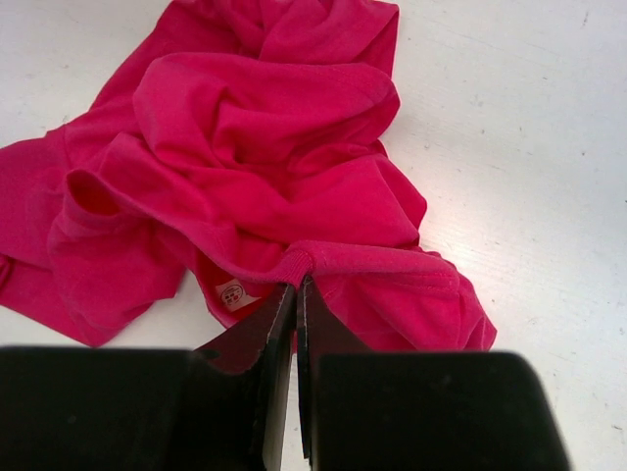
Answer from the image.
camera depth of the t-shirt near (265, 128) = 25.1cm
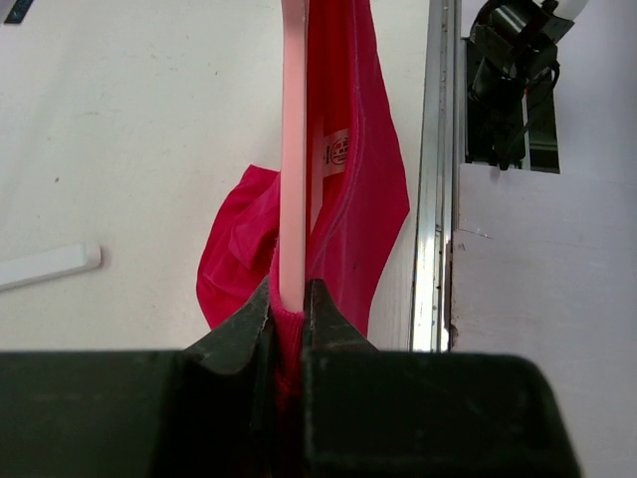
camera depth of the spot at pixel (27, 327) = 45.6cm
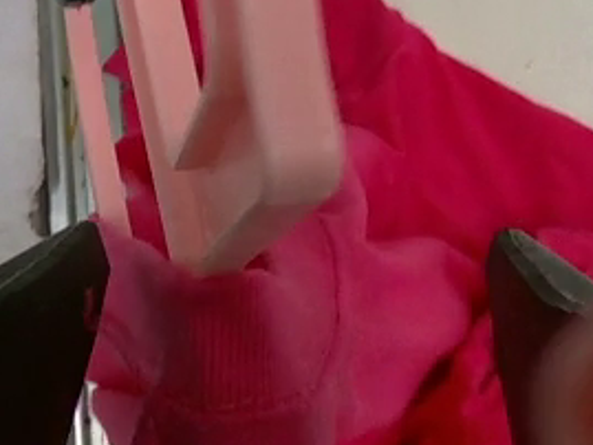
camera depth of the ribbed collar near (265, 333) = 11.6cm
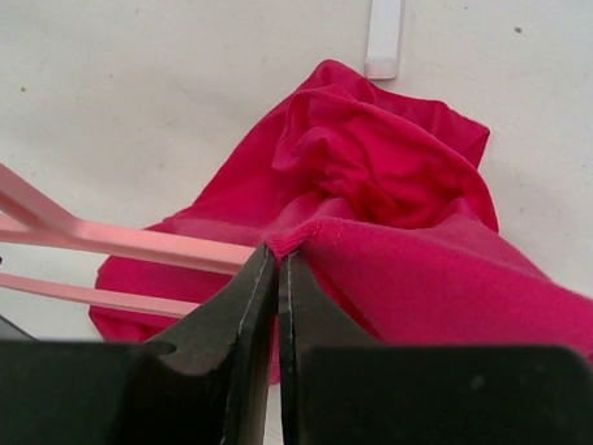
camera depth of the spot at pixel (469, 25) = 49.2cm
